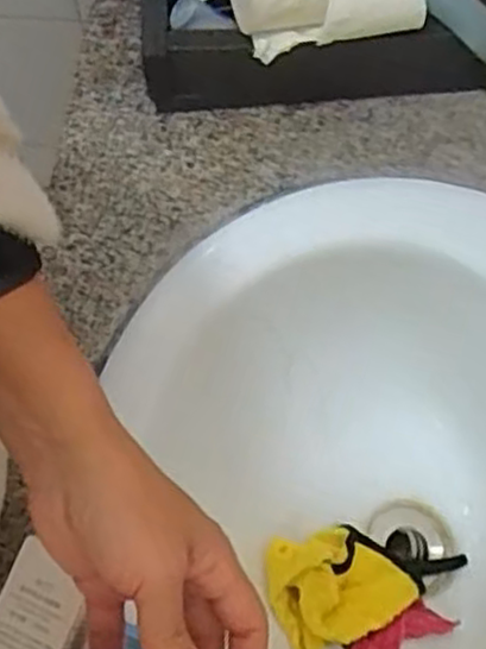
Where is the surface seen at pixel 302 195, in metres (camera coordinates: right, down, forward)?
(0.047, -0.102, 0.639)

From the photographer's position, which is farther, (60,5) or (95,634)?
(60,5)

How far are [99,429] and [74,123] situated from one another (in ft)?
1.253

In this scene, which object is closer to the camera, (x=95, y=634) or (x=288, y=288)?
(x=95, y=634)

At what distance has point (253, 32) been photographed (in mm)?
597

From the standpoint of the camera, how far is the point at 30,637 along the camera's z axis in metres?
0.482

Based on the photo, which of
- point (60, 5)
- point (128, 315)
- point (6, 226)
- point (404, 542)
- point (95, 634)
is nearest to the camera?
point (6, 226)

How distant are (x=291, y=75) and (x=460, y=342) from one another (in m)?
0.240

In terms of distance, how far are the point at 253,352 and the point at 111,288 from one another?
4.94 inches

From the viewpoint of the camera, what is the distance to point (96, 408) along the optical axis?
361mm

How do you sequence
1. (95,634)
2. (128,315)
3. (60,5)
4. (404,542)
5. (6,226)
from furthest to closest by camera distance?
1. (60,5)
2. (404,542)
3. (128,315)
4. (95,634)
5. (6,226)

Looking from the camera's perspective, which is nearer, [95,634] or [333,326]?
[95,634]

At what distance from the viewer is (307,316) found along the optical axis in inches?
25.48

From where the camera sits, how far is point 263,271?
63.2 cm

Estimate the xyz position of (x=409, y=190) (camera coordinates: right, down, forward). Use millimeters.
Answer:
(131, -105, 641)

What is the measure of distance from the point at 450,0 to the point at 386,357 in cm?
27.6

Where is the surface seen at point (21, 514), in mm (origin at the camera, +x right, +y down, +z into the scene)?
(-147, 125, 557)

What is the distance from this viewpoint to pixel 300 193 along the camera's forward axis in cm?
64.0

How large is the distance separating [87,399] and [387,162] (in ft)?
1.269

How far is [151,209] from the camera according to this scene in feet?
2.091

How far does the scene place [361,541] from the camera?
676 millimetres

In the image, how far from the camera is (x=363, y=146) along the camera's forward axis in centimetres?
66.0

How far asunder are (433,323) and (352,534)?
181mm
